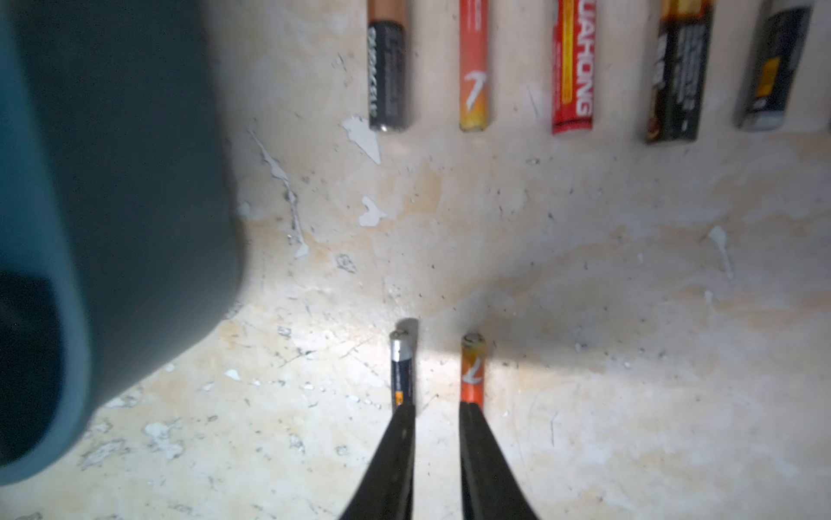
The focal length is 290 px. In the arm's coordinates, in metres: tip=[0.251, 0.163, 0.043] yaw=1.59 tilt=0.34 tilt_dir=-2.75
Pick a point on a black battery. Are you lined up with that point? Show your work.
Black battery: at (385, 33)
Where the gripper would land: (444, 367)
Error right in the picture ≈ -0.022 m
Error up in the picture ≈ 0.118 m
Picture right, in the arm's axes = (cos(yaw), sin(yaw)) = (cos(1.59), sin(1.59)) = (-0.019, 1.000)
Picture up, in the arm's axes = (-sin(yaw), cos(yaw)) = (-1.000, -0.019)
Move = error right × picture right + error up × picture up = -0.022 × (-0.019, 1.000) + 0.118 × (-1.000, -0.019) = (-0.118, -0.024) m
Goal = tip + move = (0.251, 0.163) + (-0.118, -0.024) = (0.133, 0.139) m
Length of the move = √((-0.118)² + (-0.024)²) = 0.120 m
Lined up (within 0.02 m)? 0.120 ≥ 0.02, so no
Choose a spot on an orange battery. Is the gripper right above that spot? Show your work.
Orange battery: at (471, 51)
Where the gripper would land: (444, 367)
Error right in the picture ≈ 0.007 m
Error up in the picture ≈ 0.114 m
Picture right, in the arm's axes = (cos(yaw), sin(yaw)) = (cos(1.59), sin(1.59)) = (-0.019, 1.000)
Picture up, in the arm's axes = (-sin(yaw), cos(yaw)) = (-1.000, -0.019)
Move = error right × picture right + error up × picture up = 0.007 × (-0.019, 1.000) + 0.114 × (-1.000, -0.019) = (-0.114, 0.005) m
Goal = tip + move = (0.251, 0.163) + (-0.114, 0.005) = (0.137, 0.168) m
Length of the move = √((-0.114)² + 0.005²) = 0.114 m
Lined up (within 0.02 m)? 0.114 ≥ 0.02, so no
